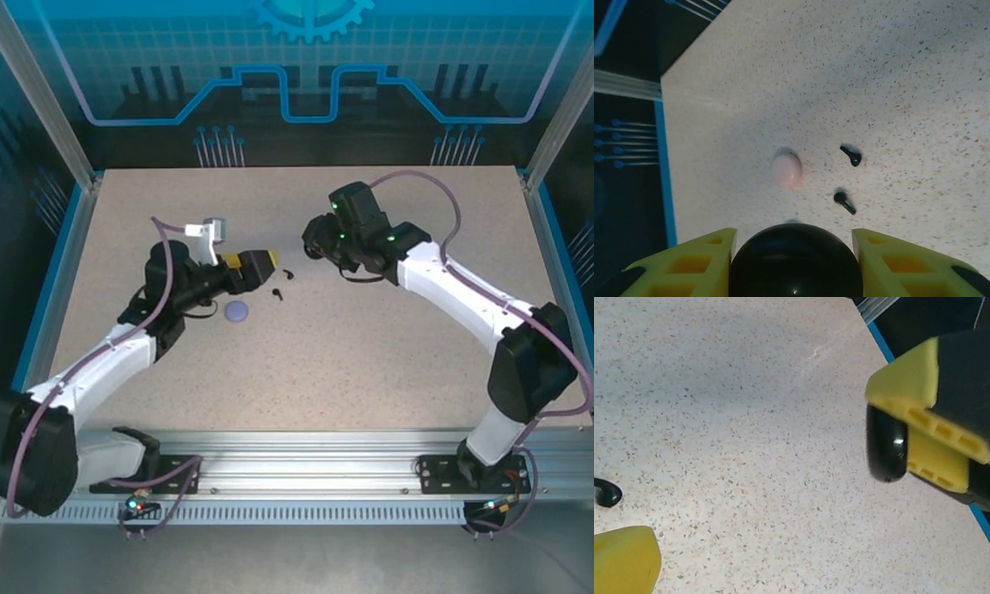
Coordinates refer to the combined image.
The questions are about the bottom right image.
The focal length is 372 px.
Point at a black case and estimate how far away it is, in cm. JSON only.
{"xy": [887, 446], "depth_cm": 16.9}
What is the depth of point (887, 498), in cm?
52.8
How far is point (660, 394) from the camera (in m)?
0.35
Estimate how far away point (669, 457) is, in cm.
32.5
